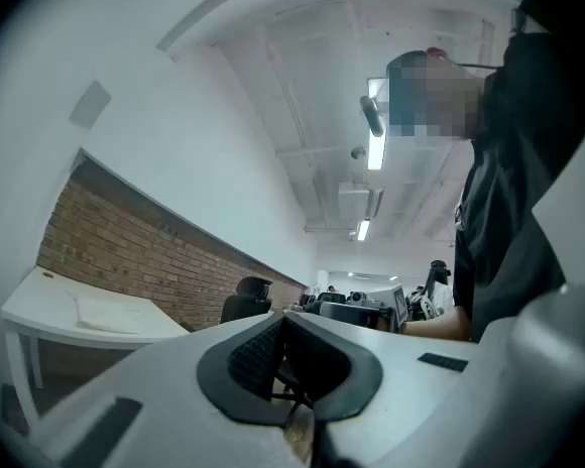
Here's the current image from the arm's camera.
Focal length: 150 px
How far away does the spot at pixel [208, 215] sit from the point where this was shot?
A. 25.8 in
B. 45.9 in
B
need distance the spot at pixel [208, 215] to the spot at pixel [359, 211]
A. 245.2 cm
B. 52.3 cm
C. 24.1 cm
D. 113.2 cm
A
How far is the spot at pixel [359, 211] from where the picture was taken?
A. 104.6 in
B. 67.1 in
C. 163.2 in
A
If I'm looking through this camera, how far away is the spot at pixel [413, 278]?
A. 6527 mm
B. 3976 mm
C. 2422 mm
B
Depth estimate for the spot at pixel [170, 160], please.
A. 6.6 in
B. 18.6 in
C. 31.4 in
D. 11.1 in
C
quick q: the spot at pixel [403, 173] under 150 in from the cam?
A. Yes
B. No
A
